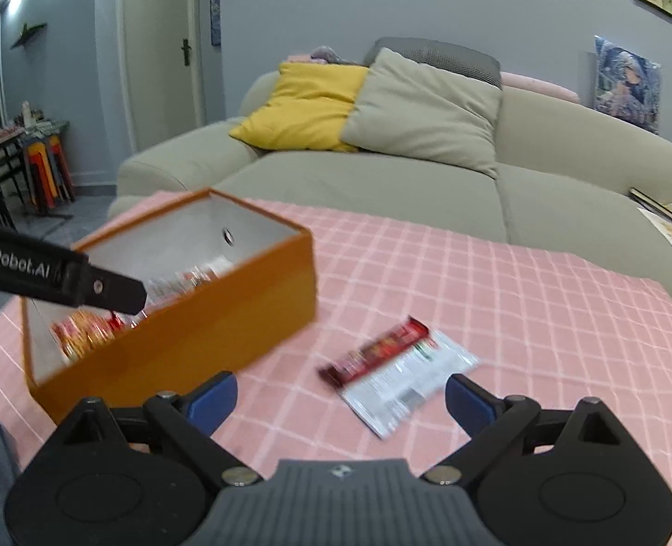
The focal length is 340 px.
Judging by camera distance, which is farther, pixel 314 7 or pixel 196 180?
pixel 314 7

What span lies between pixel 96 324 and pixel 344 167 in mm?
677

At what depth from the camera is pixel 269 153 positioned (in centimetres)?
105.7

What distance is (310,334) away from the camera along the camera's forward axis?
0.377m

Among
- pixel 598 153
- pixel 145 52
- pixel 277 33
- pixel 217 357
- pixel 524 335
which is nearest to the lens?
pixel 217 357

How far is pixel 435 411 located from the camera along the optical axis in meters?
0.292

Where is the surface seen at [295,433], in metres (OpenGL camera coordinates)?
(-0.036, -0.138, -0.275)

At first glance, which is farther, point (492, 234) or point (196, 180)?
point (196, 180)

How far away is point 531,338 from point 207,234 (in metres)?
0.458

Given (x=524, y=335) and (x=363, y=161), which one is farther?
(x=363, y=161)

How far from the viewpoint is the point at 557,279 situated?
0.470m

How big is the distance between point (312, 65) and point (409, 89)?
39.4cm

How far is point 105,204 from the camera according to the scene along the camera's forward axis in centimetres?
191.1

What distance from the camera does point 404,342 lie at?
0.350m

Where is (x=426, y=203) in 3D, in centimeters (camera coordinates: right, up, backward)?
(18.7, 14.6, -69.3)

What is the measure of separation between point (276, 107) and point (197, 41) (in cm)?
215.5

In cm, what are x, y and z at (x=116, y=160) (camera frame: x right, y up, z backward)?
(-151.8, 80.1, -195.9)

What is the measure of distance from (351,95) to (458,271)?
776 millimetres

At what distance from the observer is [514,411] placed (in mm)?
77

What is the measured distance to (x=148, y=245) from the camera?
414 mm

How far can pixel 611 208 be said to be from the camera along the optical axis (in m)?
0.719

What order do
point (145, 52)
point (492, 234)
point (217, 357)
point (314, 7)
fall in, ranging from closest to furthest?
1. point (217, 357)
2. point (492, 234)
3. point (314, 7)
4. point (145, 52)

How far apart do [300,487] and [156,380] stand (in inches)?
10.04
